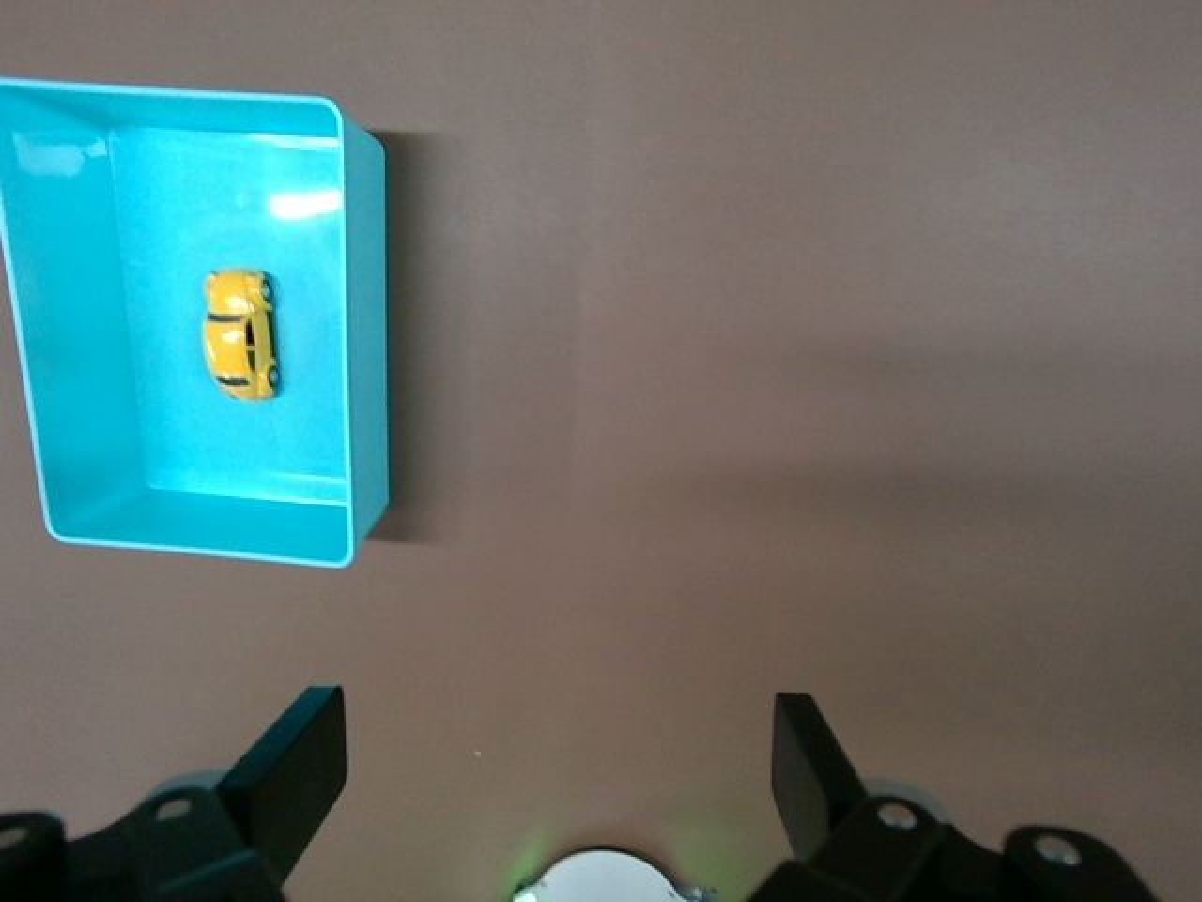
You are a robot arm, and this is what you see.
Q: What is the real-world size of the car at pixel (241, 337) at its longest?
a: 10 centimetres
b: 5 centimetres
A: a: 10 centimetres
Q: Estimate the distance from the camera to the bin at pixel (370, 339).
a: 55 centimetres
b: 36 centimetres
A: a: 55 centimetres
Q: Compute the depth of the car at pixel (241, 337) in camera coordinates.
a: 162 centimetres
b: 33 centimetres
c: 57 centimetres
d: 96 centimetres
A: c: 57 centimetres
